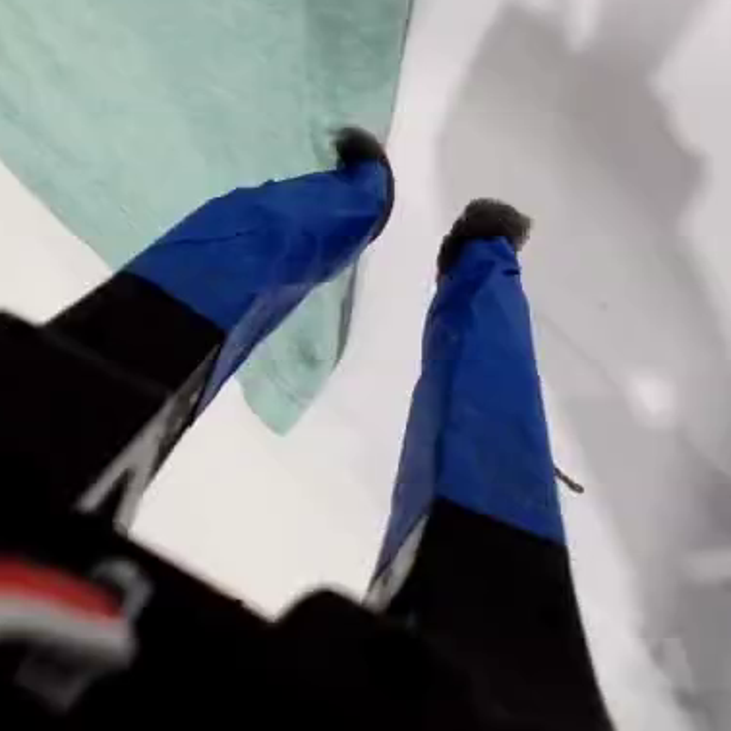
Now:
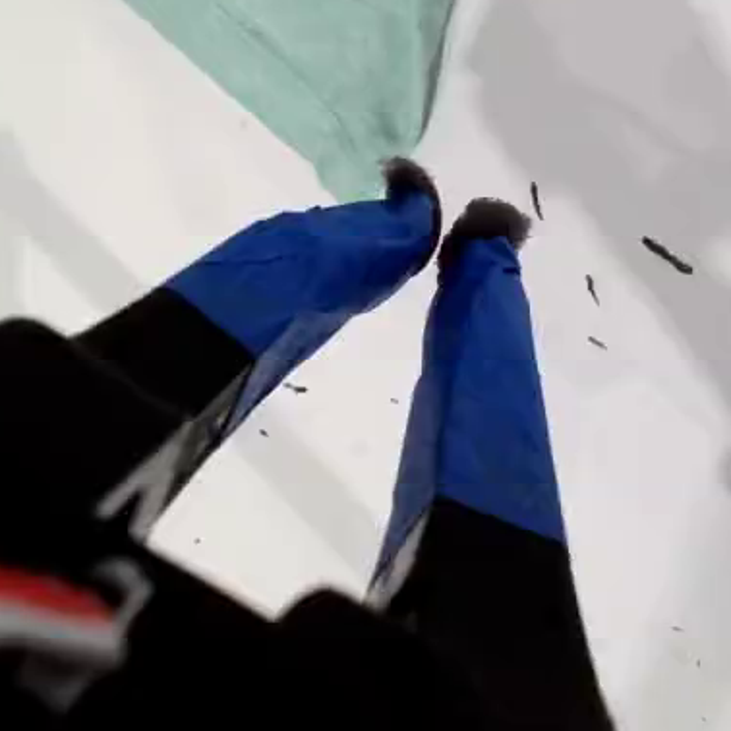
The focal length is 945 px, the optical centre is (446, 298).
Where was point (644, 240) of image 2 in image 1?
hidden
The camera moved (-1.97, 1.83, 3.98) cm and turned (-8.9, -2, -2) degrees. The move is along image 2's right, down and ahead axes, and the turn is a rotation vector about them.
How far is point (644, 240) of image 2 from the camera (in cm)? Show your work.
In image 1: hidden, so can't triangulate
Estimated depth: about 23.3 cm
